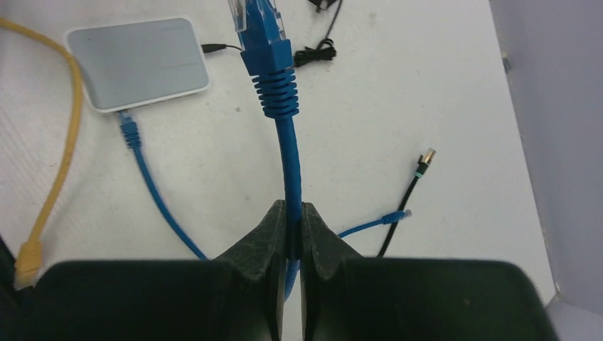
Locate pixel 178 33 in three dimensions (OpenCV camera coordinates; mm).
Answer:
(-109, -123, 276)

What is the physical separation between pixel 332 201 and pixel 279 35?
1.010 ft

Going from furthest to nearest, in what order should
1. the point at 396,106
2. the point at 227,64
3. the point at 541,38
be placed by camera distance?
the point at 541,38 > the point at 396,106 > the point at 227,64

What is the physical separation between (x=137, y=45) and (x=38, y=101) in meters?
0.091

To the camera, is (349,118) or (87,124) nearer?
(87,124)

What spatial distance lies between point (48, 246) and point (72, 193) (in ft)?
0.153

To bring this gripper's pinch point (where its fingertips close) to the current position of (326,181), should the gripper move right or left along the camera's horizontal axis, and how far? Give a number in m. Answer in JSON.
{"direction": "right", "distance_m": 0.036}

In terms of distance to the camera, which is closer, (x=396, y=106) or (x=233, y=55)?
(x=233, y=55)

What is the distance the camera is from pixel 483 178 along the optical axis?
20.23 inches

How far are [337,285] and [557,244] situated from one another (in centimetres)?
78.9

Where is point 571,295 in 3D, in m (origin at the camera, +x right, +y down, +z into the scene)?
(0.572, 0.263, 0.642)

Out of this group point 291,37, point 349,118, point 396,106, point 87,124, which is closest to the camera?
point 87,124

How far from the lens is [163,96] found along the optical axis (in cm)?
27.2

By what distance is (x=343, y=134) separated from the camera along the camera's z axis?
38.6 cm

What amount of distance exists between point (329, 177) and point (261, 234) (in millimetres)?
283

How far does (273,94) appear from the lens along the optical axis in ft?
0.300

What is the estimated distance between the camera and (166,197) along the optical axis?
295mm

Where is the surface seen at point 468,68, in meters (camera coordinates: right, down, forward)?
(0.271, -0.163, 0.492)

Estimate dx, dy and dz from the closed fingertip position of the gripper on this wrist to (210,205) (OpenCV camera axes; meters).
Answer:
(-0.087, 0.018, 0.165)

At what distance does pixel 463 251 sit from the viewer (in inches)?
19.53

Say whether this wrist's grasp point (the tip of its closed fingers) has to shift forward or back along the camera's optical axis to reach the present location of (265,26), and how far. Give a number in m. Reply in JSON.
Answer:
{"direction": "back", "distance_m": 0.067}

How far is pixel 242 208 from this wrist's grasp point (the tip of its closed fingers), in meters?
0.190

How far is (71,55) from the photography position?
9.24 inches

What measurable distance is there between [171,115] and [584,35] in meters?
0.601

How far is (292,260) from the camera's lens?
0.122 meters

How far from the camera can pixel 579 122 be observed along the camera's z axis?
0.512 metres

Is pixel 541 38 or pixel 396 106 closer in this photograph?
pixel 396 106
